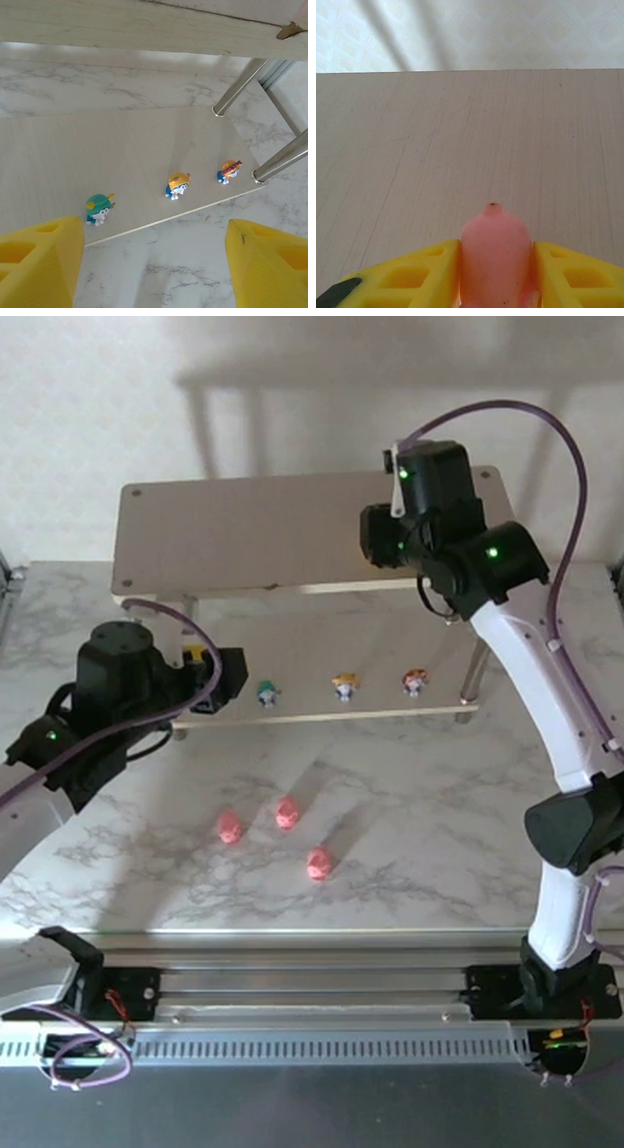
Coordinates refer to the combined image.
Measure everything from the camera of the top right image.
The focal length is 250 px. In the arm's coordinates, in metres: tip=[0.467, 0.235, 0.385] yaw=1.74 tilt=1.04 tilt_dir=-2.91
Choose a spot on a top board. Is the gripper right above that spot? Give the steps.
Top board: pixel (495, 128)
Going straight down, the gripper lands at: (497, 253)
Gap right in the picture ≈ -0.002 m
Gap up in the picture ≈ 0.075 m
Picture right, in the arm's axes = (cos(yaw), sin(yaw)) = (cos(1.74), sin(1.74)) = (-0.168, 0.986)
Picture up, in the arm's axes = (-sin(yaw), cos(yaw)) = (-0.986, -0.168)
Move = gap right × picture right + gap up × picture up = -0.002 × (-0.168, 0.986) + 0.075 × (-0.986, -0.168) = (-0.074, -0.015) m
New position = tip + move = (0.467, 0.235) + (-0.074, -0.015) = (0.393, 0.220) m
Length of the move = √((-0.074)² + (-0.015)²) = 0.076 m
Lined up (within 0.02 m)? 0.076 ≥ 0.02, so no
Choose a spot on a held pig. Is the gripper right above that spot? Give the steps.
Held pig: pixel (494, 224)
Going straight down, the gripper lands at: (497, 253)
Gap right in the picture ≈ 0.000 m
Gap up in the picture ≈ 0.008 m
Picture right, in the arm's axes = (cos(yaw), sin(yaw)) = (cos(1.74), sin(1.74)) = (-0.168, 0.986)
Picture up, in the arm's axes = (-sin(yaw), cos(yaw)) = (-0.986, -0.168)
Move = gap right × picture right + gap up × picture up = 0.000 × (-0.168, 0.986) + 0.008 × (-0.986, -0.168) = (-0.008, -0.001) m
New position = tip + move = (0.467, 0.235) + (-0.008, -0.001) = (0.459, 0.234) m
Length of the move = √((-0.008)² + (-0.001)²) = 0.008 m
Lined up (within 0.02 m)? 0.008 < 0.02, so yes
